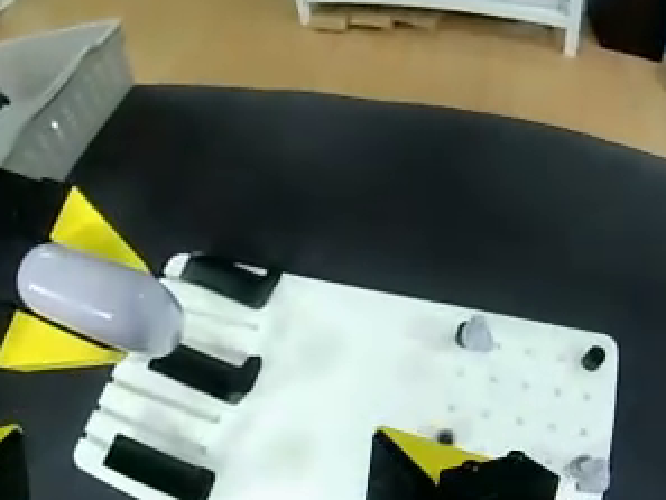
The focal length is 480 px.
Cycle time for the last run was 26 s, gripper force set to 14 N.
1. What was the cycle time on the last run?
The last run's cycle time was 26 s.
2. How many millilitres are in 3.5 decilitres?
3.5 decilitres is 350 millilitres.
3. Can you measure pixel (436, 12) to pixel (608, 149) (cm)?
174.6
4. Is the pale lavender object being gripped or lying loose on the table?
It's being gripped between two yellow fingers.
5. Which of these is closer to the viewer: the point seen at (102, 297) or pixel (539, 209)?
point seen at (102, 297)
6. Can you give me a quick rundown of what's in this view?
A white board with black fittings and a grid of small holes sits on a dark table, with yellow and black gripper parts around it. One gripper on the left has a smooth, pale lavender rounded object between its yellow fingers. A light-coloured bin is at the upper left, with a wood-toned floor and white furniture behind the table.
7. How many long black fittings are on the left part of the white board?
There are three.
